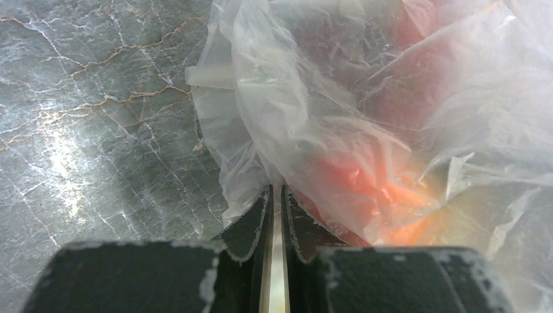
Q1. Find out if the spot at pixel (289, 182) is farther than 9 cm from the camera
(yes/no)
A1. yes

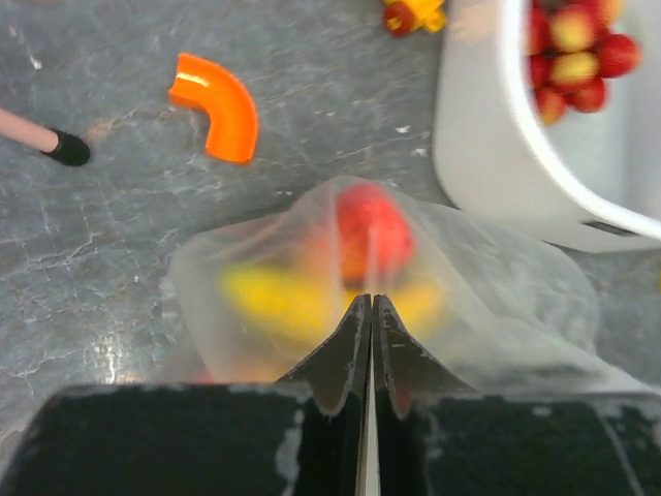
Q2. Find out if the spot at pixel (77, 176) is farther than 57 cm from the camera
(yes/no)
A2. no

